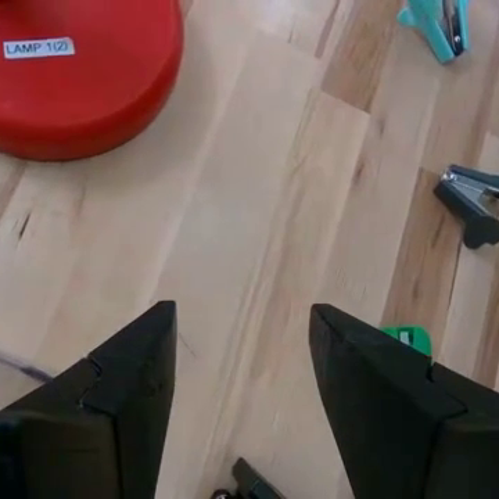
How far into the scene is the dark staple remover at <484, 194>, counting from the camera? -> Roughly 0.290 meters.
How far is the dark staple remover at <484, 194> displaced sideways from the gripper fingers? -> 0.171 meters to the right.
